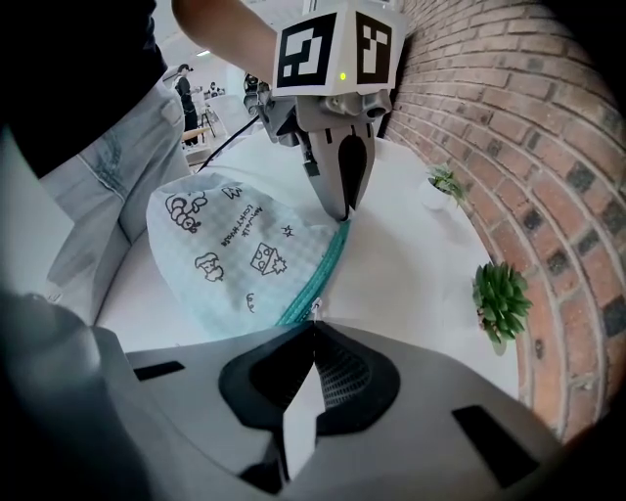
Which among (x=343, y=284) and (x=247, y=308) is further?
(x=343, y=284)

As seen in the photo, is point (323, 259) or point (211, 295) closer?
point (211, 295)

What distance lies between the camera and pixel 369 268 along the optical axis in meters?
0.15

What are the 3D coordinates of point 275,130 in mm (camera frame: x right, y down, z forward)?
(-37, -116, 121)

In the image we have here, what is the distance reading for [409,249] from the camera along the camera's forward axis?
0.17 metres

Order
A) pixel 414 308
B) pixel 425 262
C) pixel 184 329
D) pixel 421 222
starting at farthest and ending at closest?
pixel 421 222, pixel 425 262, pixel 414 308, pixel 184 329

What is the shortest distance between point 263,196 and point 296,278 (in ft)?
0.32

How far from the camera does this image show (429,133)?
1.275ft

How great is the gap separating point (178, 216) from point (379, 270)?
7.78 inches

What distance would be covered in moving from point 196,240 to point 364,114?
0.19 metres

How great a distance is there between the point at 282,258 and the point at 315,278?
33mm

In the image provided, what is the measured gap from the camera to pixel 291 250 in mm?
130

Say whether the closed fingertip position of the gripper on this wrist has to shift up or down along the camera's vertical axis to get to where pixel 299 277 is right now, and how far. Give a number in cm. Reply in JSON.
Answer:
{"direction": "up", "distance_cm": 2.8}

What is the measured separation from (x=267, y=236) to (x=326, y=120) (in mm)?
113

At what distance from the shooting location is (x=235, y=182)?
15.3 cm

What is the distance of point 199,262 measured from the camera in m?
0.10

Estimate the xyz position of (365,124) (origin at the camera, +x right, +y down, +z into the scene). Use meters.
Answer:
(0.057, -0.136, 0.129)

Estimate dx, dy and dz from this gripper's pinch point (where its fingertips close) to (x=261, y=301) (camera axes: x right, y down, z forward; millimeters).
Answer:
(-34, -11, 3)

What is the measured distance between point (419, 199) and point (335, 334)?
0.997ft

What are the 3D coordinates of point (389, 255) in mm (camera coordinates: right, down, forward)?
(91, 9, 164)

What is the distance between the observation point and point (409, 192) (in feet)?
0.87

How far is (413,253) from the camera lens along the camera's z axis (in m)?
0.17

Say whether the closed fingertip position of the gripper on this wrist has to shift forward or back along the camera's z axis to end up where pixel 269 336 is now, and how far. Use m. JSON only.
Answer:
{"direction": "back", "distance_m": 0.025}

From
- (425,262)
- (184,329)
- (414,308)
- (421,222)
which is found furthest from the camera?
(421,222)

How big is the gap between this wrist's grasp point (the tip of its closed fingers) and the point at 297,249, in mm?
59

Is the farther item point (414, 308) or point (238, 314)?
point (414, 308)

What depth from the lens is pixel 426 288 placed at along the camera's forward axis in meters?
0.14
